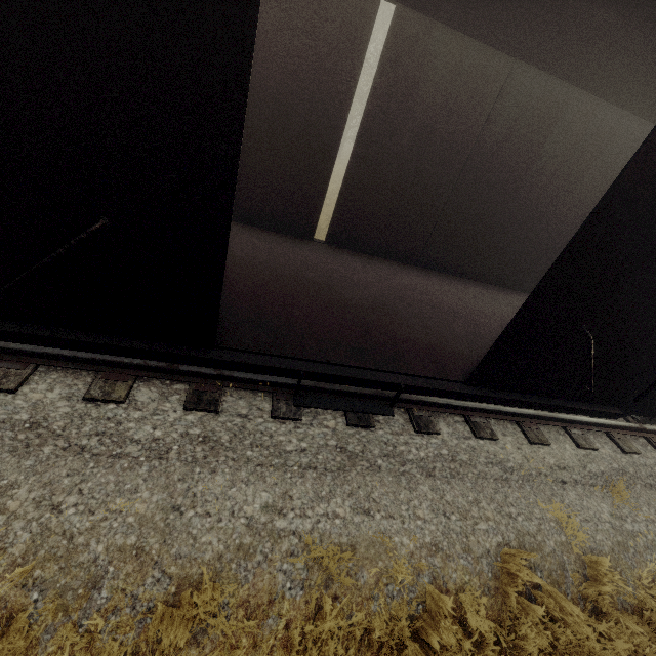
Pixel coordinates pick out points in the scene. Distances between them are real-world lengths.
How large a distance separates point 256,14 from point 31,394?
4.06 metres

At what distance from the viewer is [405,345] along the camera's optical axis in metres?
4.05

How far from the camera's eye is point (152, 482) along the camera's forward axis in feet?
10.8

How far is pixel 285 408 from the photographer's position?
428 cm

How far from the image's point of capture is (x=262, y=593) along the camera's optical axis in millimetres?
2984

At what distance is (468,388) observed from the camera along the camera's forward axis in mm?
3719

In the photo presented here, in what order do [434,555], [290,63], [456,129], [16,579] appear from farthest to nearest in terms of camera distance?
1. [456,129]
2. [290,63]
3. [434,555]
4. [16,579]

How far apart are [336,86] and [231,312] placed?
369 cm

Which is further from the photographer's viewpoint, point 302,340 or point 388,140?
point 388,140

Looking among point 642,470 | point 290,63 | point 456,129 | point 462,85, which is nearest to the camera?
point 290,63

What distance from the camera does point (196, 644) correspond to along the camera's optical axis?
2.75 meters

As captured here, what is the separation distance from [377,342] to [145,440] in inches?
110

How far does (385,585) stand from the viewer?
332 cm

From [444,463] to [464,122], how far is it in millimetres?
5187

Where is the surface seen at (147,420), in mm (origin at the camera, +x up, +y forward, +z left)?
(-1034, 3656, 2017)

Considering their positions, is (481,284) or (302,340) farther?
(481,284)

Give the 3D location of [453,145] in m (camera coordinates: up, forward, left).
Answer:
(2.99, 5.36, -2.05)

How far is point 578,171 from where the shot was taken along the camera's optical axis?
19.1ft

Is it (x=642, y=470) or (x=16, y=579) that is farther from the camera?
(x=642, y=470)

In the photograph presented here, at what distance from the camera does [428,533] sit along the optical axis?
3729 millimetres

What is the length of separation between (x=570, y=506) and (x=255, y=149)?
22.9ft

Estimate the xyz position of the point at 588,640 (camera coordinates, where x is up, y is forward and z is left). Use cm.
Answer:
(-317, 333, -265)

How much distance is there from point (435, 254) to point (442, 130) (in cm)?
213
